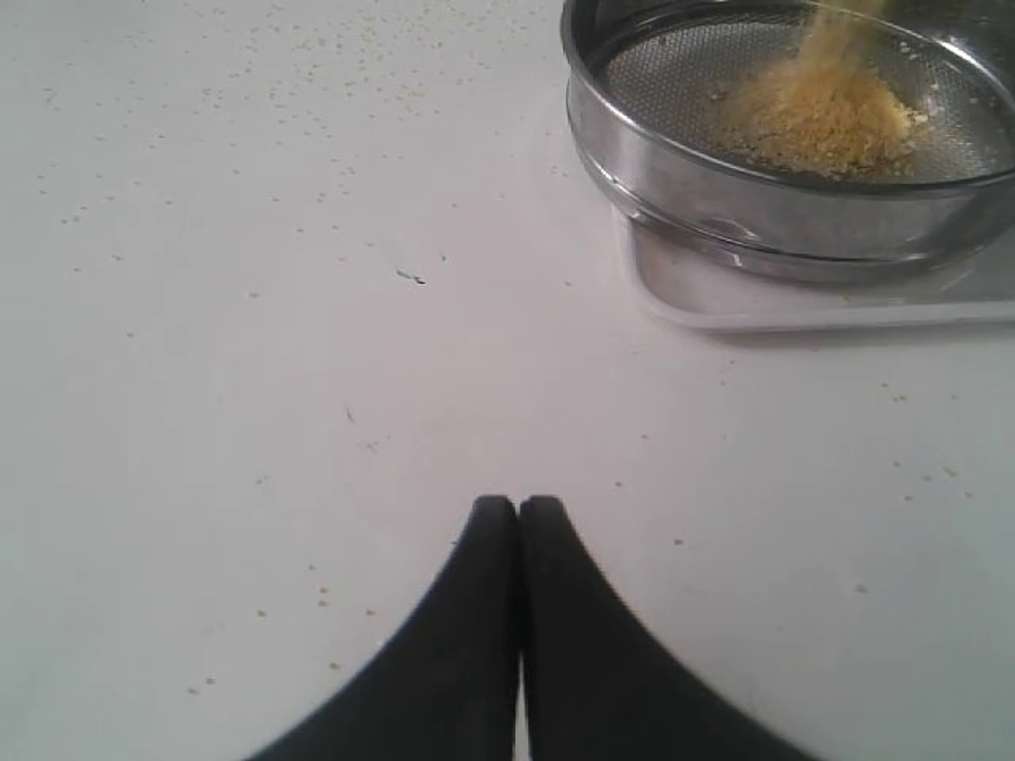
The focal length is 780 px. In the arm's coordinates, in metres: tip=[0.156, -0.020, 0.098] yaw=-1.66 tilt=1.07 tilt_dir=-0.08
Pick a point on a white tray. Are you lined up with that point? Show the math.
White tray: pixel (793, 295)
Going straight down, the gripper lands at: (517, 746)
Error right in the image ~ 0.107 m
Error up in the image ~ 0.157 m
Image right, in the arm's axes = (cos(yaw), sin(yaw)) = (cos(-1.66), sin(-1.66)) = (-0.089, -0.996)
Image up, in the arm's axes = (-sin(yaw), cos(yaw)) = (0.996, -0.089)
Move = error right * image right + error up * image up = 0.107 * (-0.089, -0.996) + 0.157 * (0.996, -0.089) = (0.147, -0.121) m
Target = tip + move = (0.156, -0.020) + (0.147, -0.121) = (0.303, -0.141) m
Distance to move = sqrt(0.147**2 + (-0.121)**2) = 0.190 m
Lined up (within 0.02 m)? 0.190 >= 0.02, so no
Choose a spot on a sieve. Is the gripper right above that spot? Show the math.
Sieve: pixel (746, 208)
Going straight down, the gripper lands at: (517, 746)
Error right in the image ~ 0.081 m
Error up in the image ~ 0.160 m
Image right, in the arm's axes = (cos(yaw), sin(yaw)) = (cos(-1.66), sin(-1.66)) = (-0.089, -0.996)
Image up, in the arm's axes = (-sin(yaw), cos(yaw)) = (0.996, -0.089)
Move = error right * image right + error up * image up = 0.081 * (-0.089, -0.996) + 0.160 * (0.996, -0.089) = (0.152, -0.095) m
Target = tip + move = (0.156, -0.020) + (0.152, -0.095) = (0.308, -0.115) m
Distance to move = sqrt(0.152**2 + (-0.095)**2) = 0.179 m
Lined up (within 0.02 m)? 0.179 >= 0.02, so no
